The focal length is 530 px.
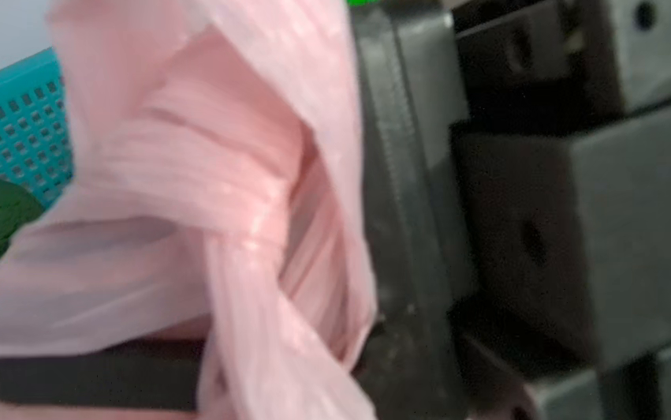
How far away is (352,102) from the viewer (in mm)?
71

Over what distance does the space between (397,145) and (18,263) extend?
0.061m

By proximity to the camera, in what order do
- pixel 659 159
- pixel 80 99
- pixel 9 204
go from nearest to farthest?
pixel 659 159 < pixel 80 99 < pixel 9 204

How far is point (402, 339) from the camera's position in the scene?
0.275ft

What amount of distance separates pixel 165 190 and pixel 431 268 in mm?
40

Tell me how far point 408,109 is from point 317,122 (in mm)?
19

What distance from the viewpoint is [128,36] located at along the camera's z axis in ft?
0.256

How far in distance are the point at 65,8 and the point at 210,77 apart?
0.026m

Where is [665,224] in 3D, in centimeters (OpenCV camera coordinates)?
(4.0, 0.2, 6.0)

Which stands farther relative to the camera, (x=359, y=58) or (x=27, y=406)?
(x=27, y=406)

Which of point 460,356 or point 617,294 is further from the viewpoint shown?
point 460,356

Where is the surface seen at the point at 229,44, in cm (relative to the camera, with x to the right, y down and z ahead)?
(-1.2, -1.8, 6.3)

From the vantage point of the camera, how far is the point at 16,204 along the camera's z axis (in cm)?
39.1

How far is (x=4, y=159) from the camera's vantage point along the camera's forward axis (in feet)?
1.419

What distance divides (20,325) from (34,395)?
0.012 metres

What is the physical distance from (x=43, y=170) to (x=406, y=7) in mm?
452

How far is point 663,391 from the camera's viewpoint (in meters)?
0.063

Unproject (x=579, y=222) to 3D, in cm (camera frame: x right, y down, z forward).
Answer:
(2.8, 0.1, 5.8)

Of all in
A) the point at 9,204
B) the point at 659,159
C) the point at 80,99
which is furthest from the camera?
the point at 9,204

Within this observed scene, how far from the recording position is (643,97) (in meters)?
0.057

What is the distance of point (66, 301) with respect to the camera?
0.087 metres

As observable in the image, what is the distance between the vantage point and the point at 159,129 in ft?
0.218
